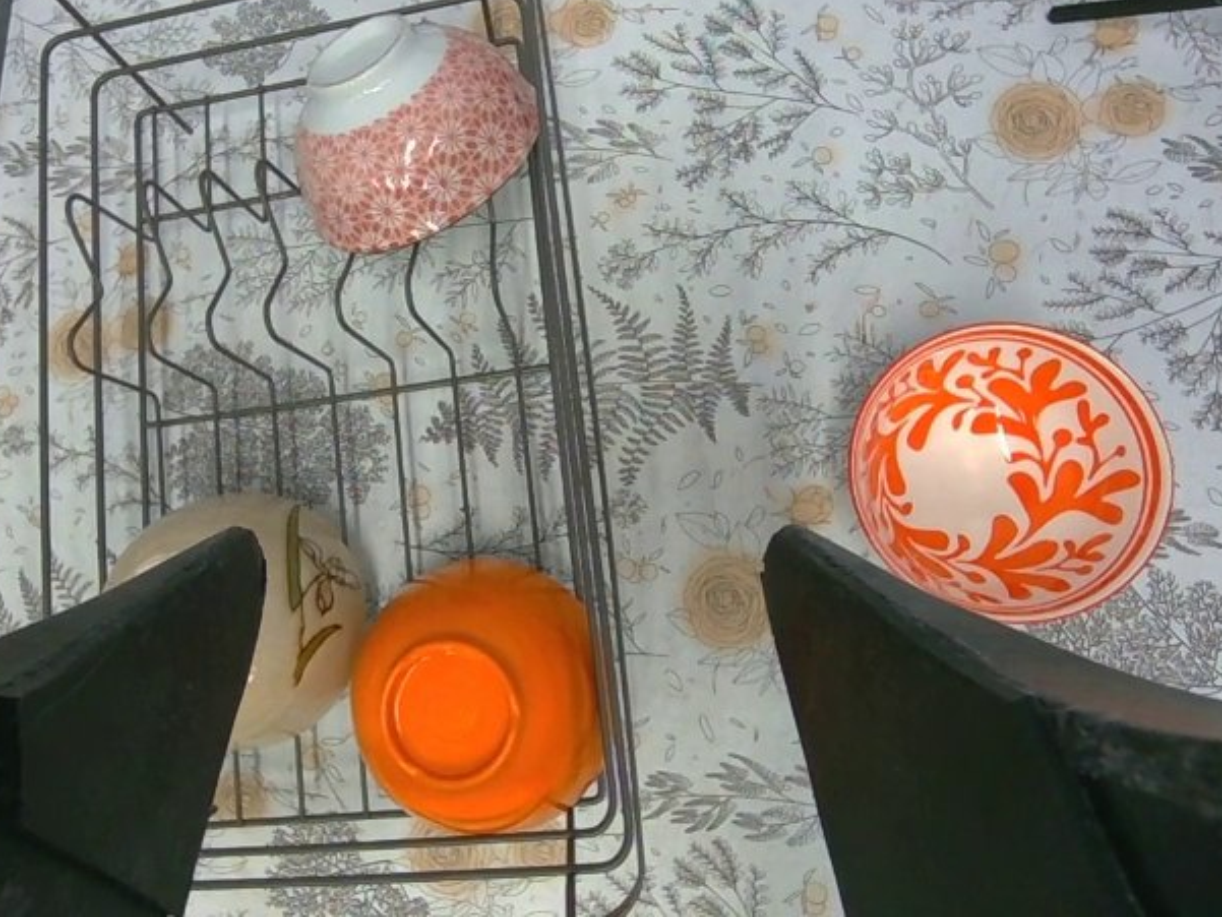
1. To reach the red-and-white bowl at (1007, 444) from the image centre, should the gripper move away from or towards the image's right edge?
towards
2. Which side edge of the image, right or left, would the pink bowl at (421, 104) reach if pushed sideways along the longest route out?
right
